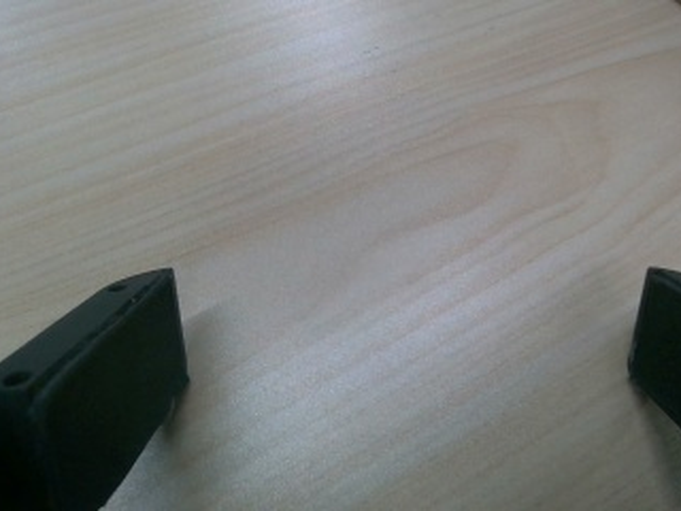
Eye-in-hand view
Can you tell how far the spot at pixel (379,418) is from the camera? Approx. 11.4 centimetres
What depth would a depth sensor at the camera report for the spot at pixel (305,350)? Approx. 12.2 centimetres
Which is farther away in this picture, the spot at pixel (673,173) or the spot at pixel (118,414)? The spot at pixel (673,173)
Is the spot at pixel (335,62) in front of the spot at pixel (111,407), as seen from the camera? No
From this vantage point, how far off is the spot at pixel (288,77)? Approx. 16.2 centimetres
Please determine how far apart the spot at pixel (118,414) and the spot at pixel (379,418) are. Approx. 6.3 centimetres
